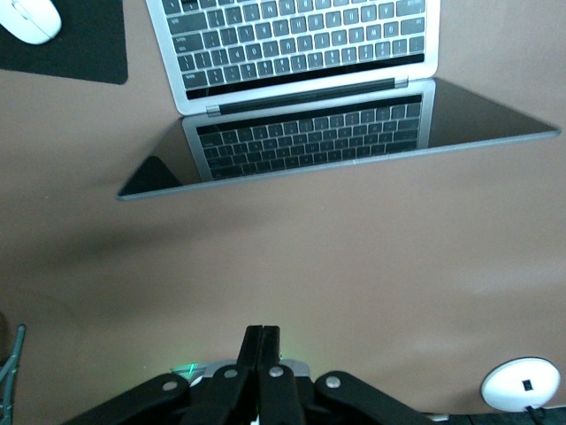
line length the surface at 315,107 to the surface at 39,138 - 33.4 cm.
camera depth of the surface at 175,314 - 54.4 cm.
the surface at 341,57 camera depth - 38.1 cm.
distant one of the surface at 256,42, the surface at 219,209 - The surface at 219,209.
depth to the surface at 39,138 - 41.1 cm.
point-to-point distance the surface at 341,57–the surface at 175,314 - 44.1 cm.
